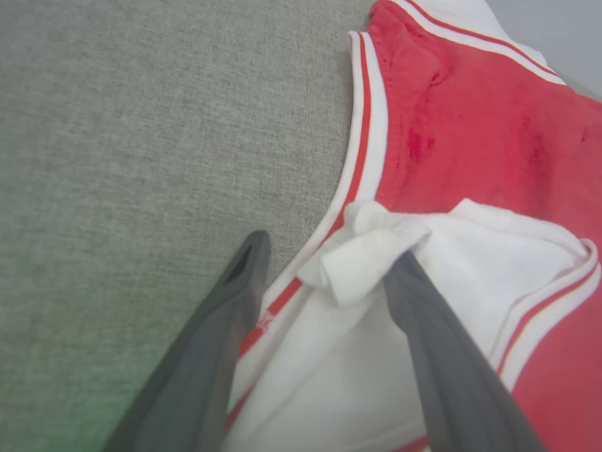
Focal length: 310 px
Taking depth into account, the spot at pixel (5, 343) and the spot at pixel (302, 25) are 17 cm apart.
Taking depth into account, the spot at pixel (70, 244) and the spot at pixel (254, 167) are 6 cm apart.
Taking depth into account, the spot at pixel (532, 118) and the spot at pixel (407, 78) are 9 cm apart.
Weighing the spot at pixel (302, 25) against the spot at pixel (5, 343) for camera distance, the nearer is the spot at pixel (5, 343).
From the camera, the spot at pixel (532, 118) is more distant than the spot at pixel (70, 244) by 8 cm.
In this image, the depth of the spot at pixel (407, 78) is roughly 15 cm.
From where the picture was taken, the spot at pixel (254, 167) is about 12 cm away.
